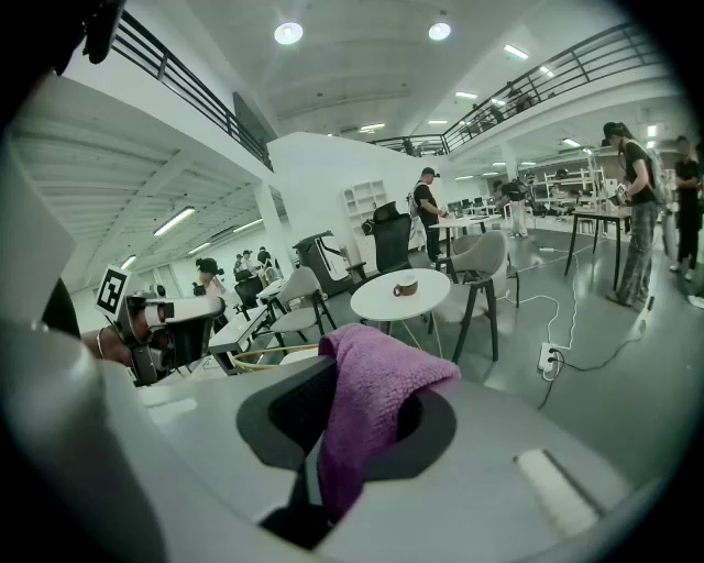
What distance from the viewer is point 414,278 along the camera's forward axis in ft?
2.592

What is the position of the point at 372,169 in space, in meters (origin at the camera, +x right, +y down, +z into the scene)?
(0.543, -2.731, 3.865)

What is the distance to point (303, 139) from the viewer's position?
3.563 meters

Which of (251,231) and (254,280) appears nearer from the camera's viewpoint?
(254,280)

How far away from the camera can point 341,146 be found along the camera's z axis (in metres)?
3.694

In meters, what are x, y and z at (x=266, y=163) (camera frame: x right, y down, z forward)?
(-2.213, -2.950, 3.613)

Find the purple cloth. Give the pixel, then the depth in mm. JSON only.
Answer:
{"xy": [369, 401], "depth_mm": 71}

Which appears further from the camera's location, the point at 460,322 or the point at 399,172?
the point at 399,172

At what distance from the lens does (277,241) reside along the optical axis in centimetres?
327.2

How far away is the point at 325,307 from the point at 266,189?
3068 mm

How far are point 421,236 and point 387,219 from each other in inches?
118.73

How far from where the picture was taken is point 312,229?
398.7 cm

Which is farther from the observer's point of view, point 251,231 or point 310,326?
point 251,231

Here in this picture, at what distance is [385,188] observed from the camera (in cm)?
397.6

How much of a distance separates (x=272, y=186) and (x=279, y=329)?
3.547 metres

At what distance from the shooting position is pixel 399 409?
0.206 feet

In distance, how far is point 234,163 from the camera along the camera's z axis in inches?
82.81

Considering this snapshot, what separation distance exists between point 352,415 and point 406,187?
15.940 feet
